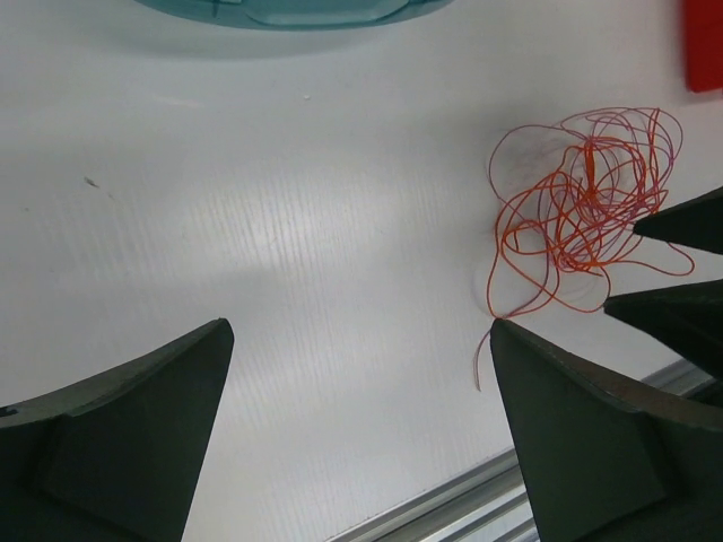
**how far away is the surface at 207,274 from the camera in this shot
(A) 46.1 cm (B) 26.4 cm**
B

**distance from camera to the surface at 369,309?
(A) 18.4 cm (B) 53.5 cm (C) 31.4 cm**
C

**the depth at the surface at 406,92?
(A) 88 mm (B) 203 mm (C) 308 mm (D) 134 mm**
C

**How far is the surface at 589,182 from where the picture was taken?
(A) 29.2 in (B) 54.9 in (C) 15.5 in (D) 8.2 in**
C

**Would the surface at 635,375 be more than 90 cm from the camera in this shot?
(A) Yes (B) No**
B

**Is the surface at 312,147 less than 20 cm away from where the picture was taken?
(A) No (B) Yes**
A

